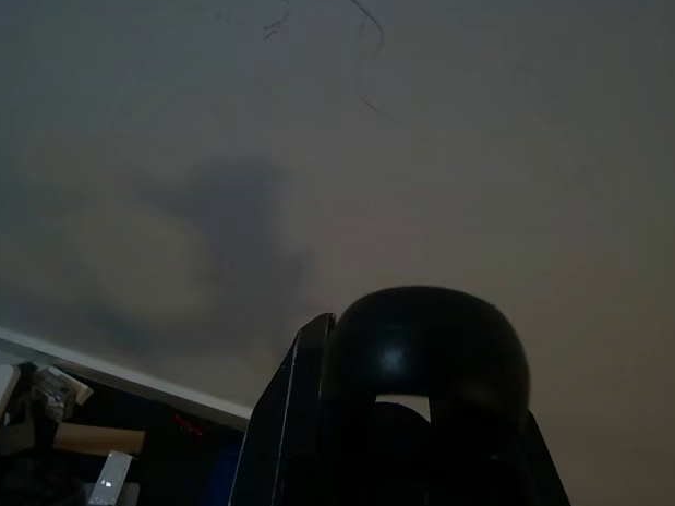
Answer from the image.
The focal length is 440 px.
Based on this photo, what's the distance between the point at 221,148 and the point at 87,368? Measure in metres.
0.615 metres

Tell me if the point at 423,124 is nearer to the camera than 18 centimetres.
no

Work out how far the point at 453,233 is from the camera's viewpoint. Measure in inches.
11.0 inches

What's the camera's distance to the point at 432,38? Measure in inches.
7.9 inches

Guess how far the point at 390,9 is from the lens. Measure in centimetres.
19.8 centimetres

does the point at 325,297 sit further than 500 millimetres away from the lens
no

